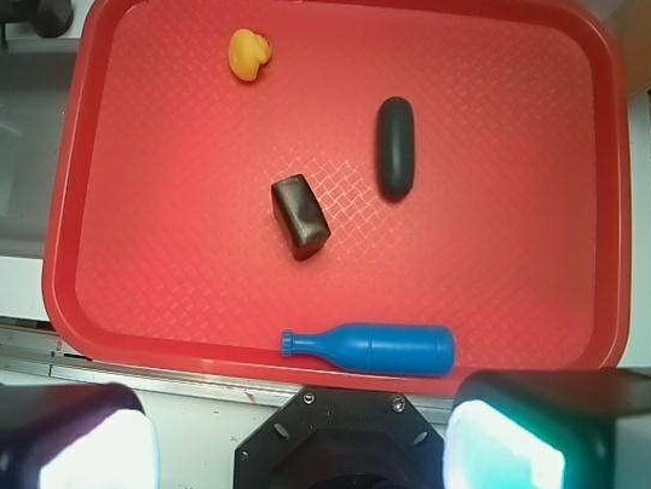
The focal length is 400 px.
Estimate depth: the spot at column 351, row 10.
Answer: I'd say 0.33 metres.
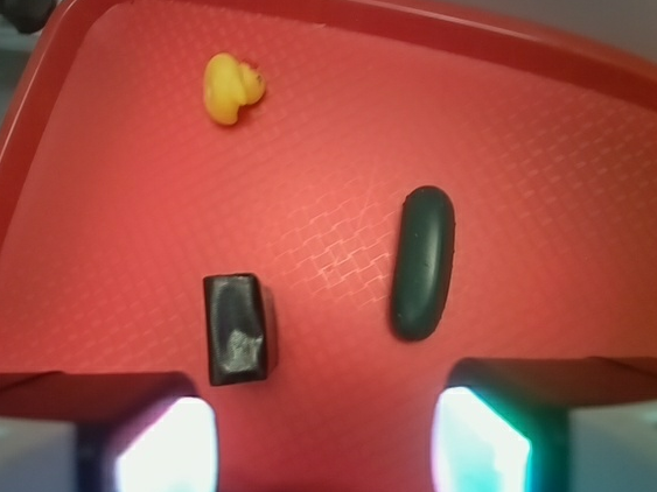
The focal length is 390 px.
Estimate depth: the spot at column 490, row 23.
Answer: I'd say 0.21 metres.
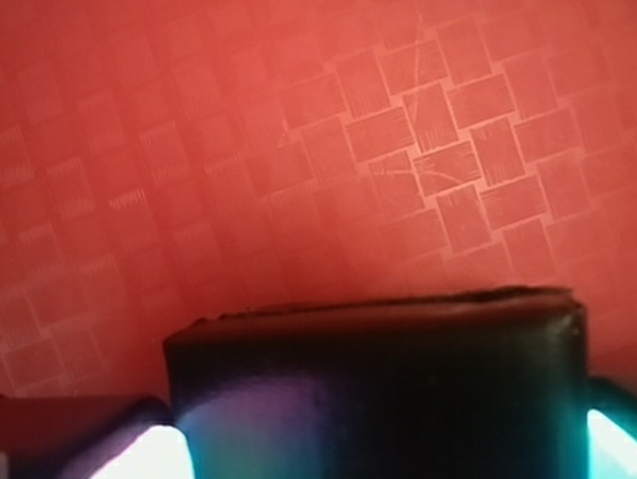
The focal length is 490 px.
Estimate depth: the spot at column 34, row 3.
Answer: I'd say 0.09 metres.
